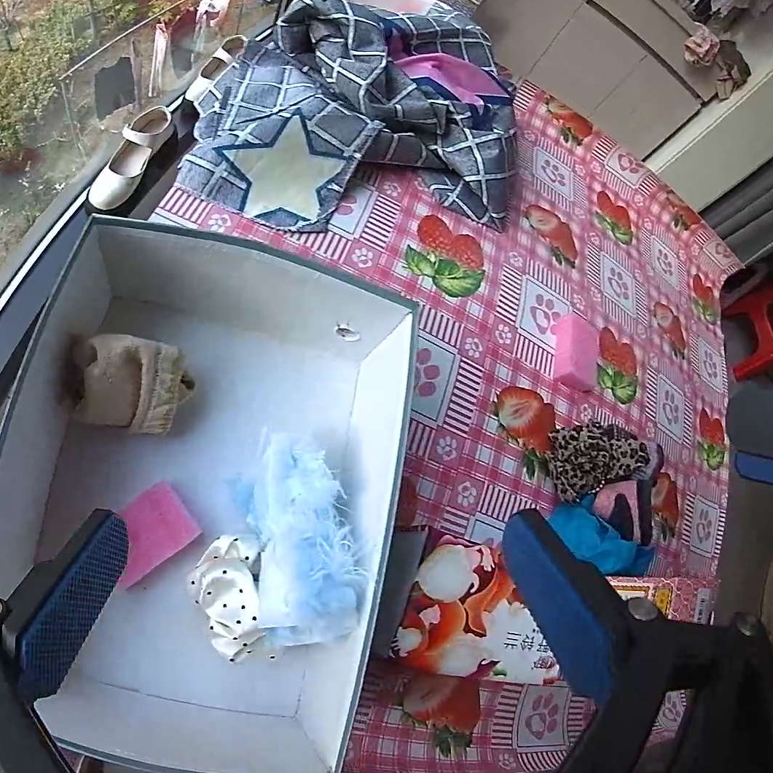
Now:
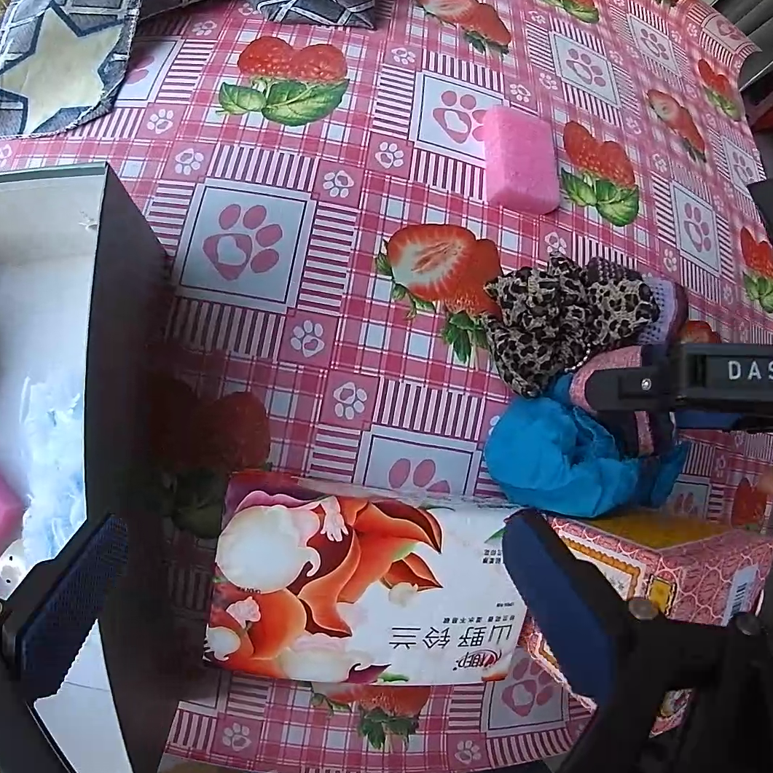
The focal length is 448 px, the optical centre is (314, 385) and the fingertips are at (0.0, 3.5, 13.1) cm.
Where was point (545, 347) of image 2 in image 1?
[583, 475]
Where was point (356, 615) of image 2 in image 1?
[490, 622]
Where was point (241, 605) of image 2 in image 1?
[429, 611]
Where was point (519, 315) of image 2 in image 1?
[569, 454]
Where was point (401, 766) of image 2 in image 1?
[464, 769]
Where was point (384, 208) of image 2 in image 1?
[497, 370]
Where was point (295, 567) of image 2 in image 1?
[464, 586]
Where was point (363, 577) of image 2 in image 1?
[498, 596]
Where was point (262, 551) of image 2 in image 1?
[448, 574]
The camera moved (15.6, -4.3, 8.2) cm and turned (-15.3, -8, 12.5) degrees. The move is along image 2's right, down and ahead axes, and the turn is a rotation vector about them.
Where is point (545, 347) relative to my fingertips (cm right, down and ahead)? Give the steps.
Same point in image 1: (583, 475)
Lens distortion: too large to triangulate
Estimated depth ≈ 21.4 cm
Right of the camera ≈ 12.2 cm
Down from the camera ≈ -2.0 cm
From the fingertips = (right, down, depth) − fingertips = (12.2, -2.0, 21.4) − (0.0, 3.5, 13.1) = (12.2, -5.5, 8.3) cm
Between the fingers? no
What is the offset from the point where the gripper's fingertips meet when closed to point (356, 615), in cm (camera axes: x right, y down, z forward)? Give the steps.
Same point in image 1: (490, 622)
Lens distortion: too large to triangulate
Estimated depth ≈ 17.2 cm
Right of the camera ≈ 1.8 cm
Down from the camera ≈ 9.8 cm
From the fingertips = (right, down, depth) − fingertips = (1.8, 9.8, 17.2) − (0.0, 3.5, 13.1) = (1.8, 6.3, 4.1) cm
Between the fingers? no
